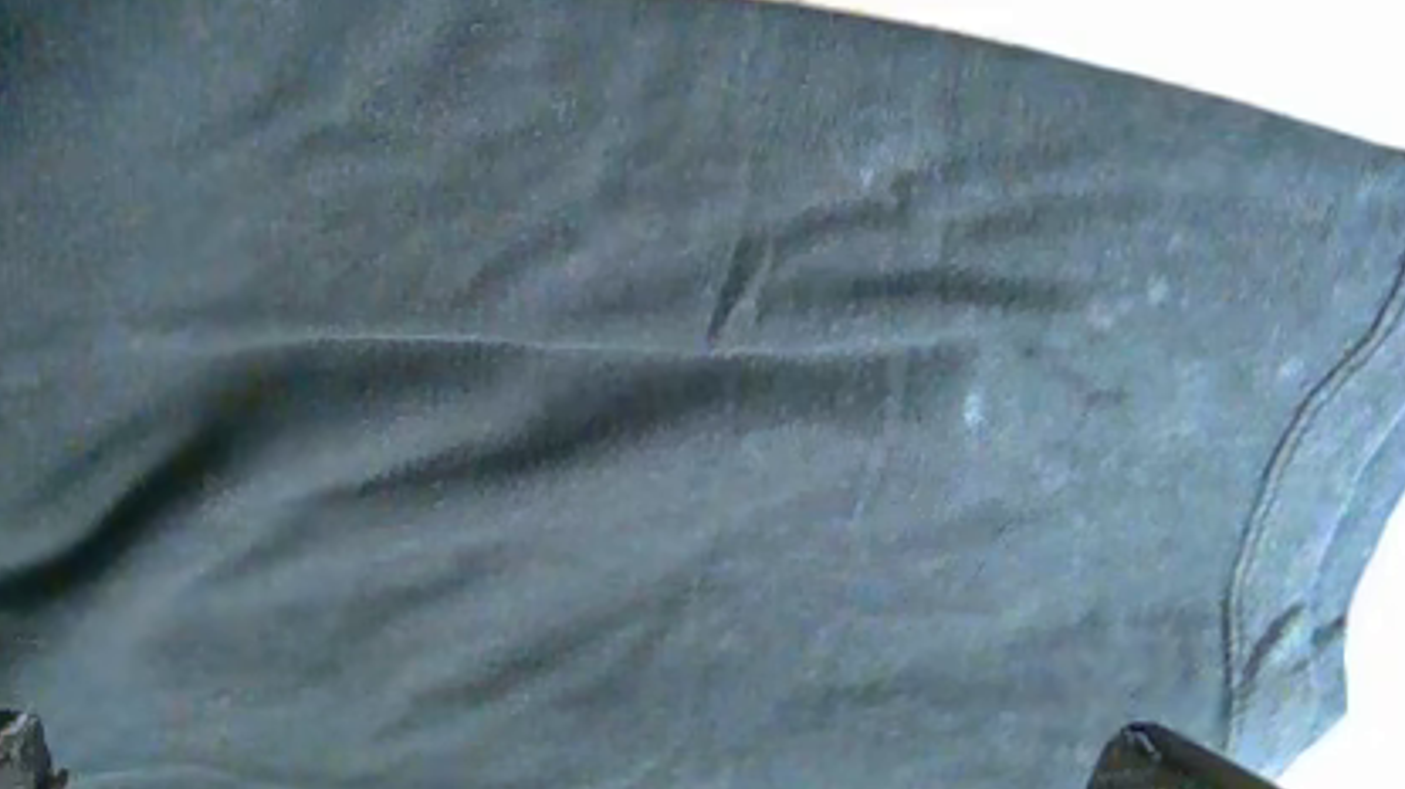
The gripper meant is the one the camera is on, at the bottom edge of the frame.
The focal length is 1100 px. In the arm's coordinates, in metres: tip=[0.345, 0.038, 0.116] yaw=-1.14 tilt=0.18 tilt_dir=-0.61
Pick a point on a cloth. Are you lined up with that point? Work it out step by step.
Cloth: at (590, 414)
Spot straight below the gripper: (469, 342)
Gap right in the picture ≈ 0.024 m
Gap up in the picture ≈ -0.015 m
Picture right, in the arm's axes = (cos(yaw), sin(yaw)) = (cos(-1.14), sin(-1.14)) = (0.418, -0.909)
Picture up, in the arm's axes = (-sin(yaw), cos(yaw)) = (0.909, 0.418)
Move = gap right × picture right + gap up × picture up = 0.024 × (0.418, -0.909) + (-0.015) × (0.909, 0.418) = (-0.004, -0.028) m
Goal = tip + move = (0.345, 0.038) + (-0.004, -0.028) = (0.341, 0.010) m
Length of the move = √((-0.004)² + (-0.028)²) = 0.028 m
Lined up (within 0.02 m)? 0.028 ≥ 0.02, so no
